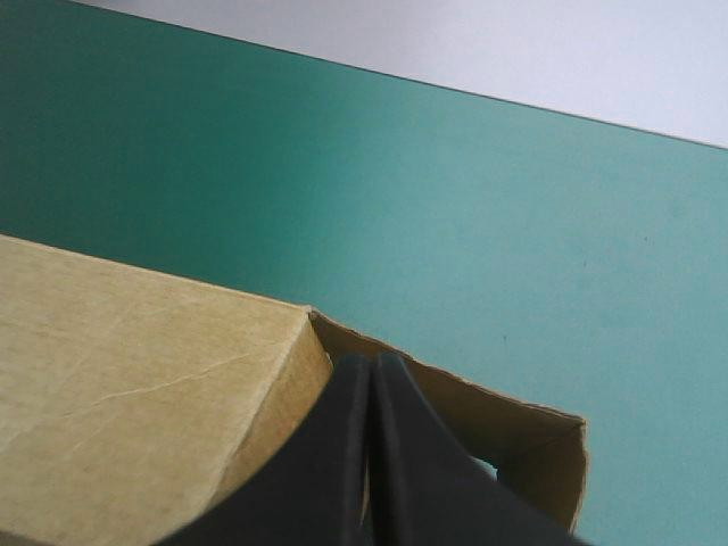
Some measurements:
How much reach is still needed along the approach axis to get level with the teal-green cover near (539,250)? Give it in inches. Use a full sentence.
Along the gripper's pointing direction, the teal-green cover near (539,250) lies ahead of the fingertips by 12.1 inches.

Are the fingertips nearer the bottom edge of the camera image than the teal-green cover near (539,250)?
Yes.

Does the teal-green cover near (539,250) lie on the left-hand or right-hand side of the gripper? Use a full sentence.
Relative to the gripper, the teal-green cover near (539,250) is on the right.

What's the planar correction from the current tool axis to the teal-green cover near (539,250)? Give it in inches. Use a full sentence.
The sideways and vertical offset from the gripper's axis to the teal-green cover near (539,250) is 5.3 inches right and 3.3 inches down.

